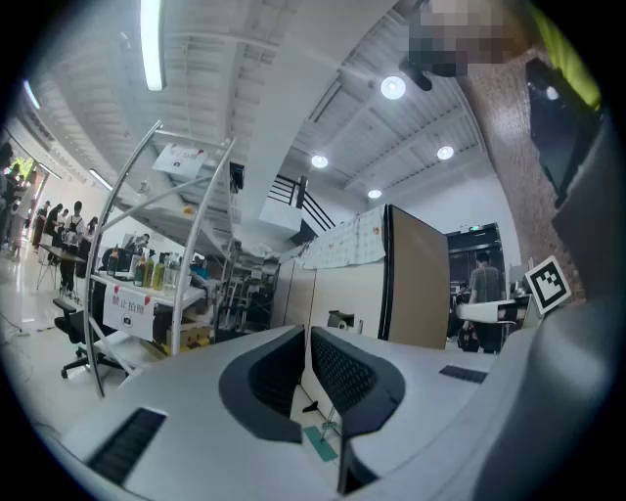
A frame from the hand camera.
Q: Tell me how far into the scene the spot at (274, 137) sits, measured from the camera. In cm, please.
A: Somewhere near 121.1 cm.
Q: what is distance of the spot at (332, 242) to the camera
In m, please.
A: I'd say 1.478 m.
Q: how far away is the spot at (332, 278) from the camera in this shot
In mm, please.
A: 1357 mm from the camera.
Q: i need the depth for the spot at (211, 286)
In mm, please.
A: Estimated at 1446 mm.
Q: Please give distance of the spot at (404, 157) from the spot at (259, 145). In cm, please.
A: I'd say 496.1 cm.
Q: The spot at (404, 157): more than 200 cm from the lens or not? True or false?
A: true
